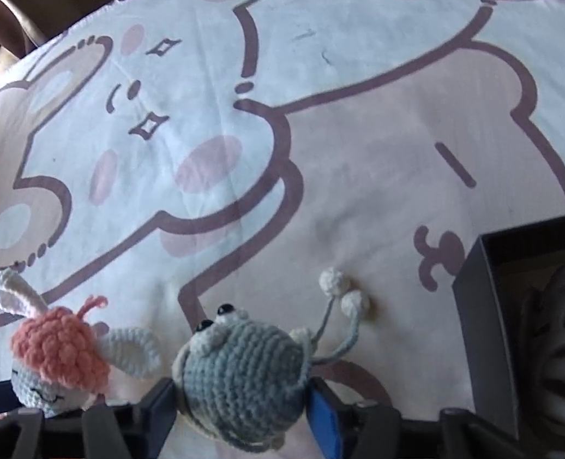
Please determine how far apart pixel <520, 0> and pixel <108, 80> are. (in meters) Just the number. 0.384
how far away is pixel <223, 17> from the camera in this shot
(in meters) Just the number. 0.338
Is pixel <29, 424> less than 0.05 metres away from where the picture was taken? no
How far is pixel <276, 9> from where the picture was taken? (in meters) Just the number. 0.323
Tell me the distance from the viewpoint to pixel <47, 138>. (in meters) Just the number. 0.344
What's the range from the camera to pixel <510, 428>? (in meters) Just the number. 0.113
